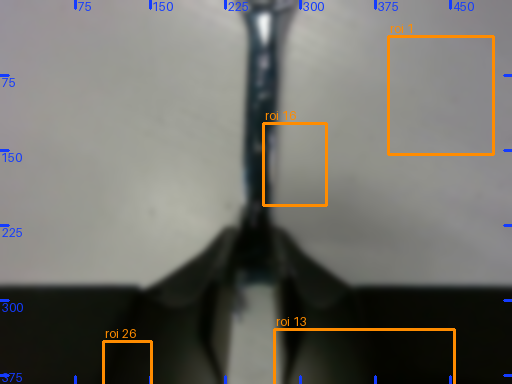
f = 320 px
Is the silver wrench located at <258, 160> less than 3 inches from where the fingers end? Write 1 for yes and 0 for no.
1
